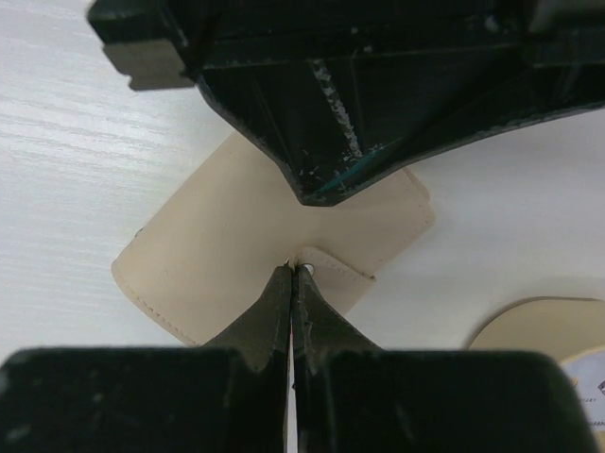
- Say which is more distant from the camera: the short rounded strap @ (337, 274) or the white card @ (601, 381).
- the white card
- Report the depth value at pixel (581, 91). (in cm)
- approximately 6.5 centimeters
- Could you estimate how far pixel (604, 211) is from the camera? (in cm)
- approximately 18.7 centimeters
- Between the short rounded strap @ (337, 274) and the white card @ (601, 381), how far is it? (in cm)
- approximately 15.6 centimeters
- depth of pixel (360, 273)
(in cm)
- approximately 16.1 centimeters
